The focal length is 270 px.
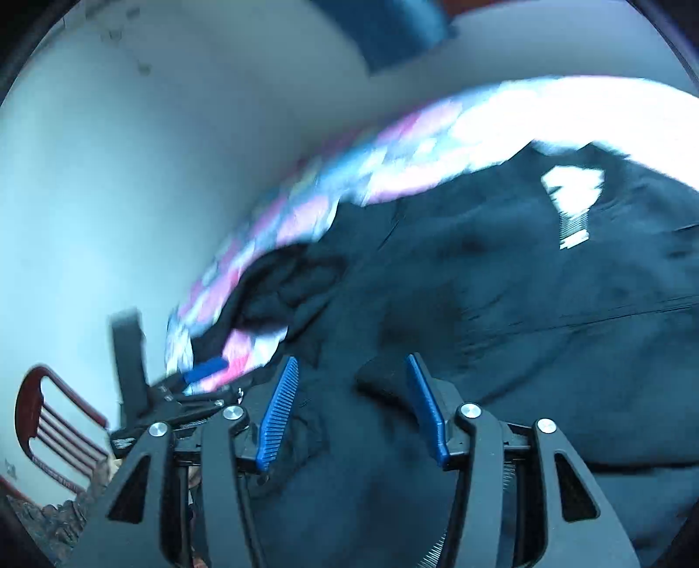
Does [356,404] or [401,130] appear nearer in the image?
[356,404]

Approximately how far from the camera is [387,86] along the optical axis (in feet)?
2.223

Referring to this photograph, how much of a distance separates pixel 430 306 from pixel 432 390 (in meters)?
0.133

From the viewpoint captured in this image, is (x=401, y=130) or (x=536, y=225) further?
(x=401, y=130)

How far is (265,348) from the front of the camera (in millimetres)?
331

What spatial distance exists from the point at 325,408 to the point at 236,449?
140 millimetres

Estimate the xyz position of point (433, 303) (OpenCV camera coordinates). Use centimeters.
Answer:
(6.6, 0.7, 21.3)

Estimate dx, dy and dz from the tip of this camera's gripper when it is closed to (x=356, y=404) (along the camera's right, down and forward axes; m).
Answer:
(0.003, 0.045, 0.061)

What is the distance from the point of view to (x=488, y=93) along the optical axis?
0.380 m

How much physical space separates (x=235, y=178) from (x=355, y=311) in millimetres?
970

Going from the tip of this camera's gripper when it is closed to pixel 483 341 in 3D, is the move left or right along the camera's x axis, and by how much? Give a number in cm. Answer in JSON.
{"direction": "right", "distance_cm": 8.8}

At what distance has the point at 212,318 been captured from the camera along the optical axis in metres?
0.533

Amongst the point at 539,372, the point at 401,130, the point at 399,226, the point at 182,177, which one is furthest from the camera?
the point at 182,177

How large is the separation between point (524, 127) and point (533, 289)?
0.282 metres

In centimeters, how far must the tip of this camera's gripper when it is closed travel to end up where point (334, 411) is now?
8.2

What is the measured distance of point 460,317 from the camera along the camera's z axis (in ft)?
0.623

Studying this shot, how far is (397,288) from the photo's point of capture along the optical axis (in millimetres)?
249

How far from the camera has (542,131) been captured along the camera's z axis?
9.65 inches

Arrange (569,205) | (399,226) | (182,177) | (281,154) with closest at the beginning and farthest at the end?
(569,205)
(399,226)
(182,177)
(281,154)

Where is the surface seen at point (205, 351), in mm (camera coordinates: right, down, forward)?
(-241, 94, 394)

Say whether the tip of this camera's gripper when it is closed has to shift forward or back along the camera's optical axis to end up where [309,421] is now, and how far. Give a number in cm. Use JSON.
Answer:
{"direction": "forward", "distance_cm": 6.3}

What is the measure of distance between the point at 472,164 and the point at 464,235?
152 millimetres

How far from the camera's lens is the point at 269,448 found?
7.0cm

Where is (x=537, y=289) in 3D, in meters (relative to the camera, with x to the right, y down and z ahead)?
(0.133, -0.004, 0.161)

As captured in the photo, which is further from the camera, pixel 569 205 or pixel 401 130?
pixel 401 130

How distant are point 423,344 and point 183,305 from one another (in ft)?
3.000

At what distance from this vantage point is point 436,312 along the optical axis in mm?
206
